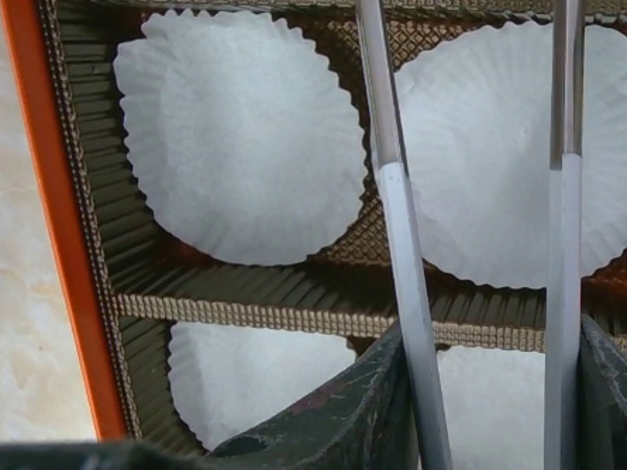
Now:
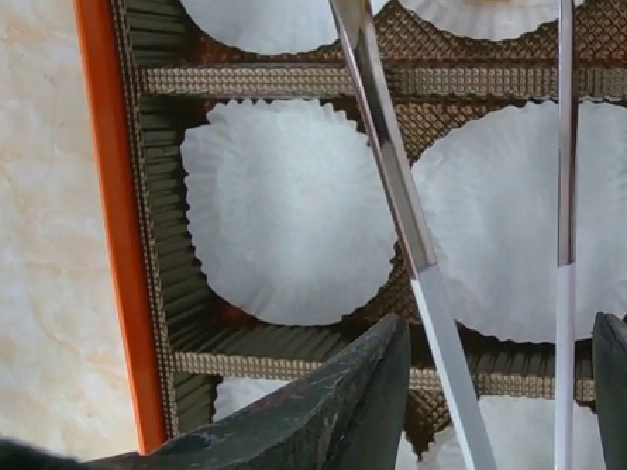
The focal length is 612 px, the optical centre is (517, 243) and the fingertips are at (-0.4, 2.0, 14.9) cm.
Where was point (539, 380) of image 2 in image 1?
[515, 332]
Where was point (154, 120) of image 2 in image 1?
[77, 31]
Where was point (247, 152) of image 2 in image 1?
[193, 72]
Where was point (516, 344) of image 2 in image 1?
[493, 288]
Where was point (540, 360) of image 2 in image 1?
[518, 305]
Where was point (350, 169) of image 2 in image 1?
[310, 94]
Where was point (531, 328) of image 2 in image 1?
[510, 272]
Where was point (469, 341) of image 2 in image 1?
[442, 283]
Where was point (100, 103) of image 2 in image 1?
[12, 6]
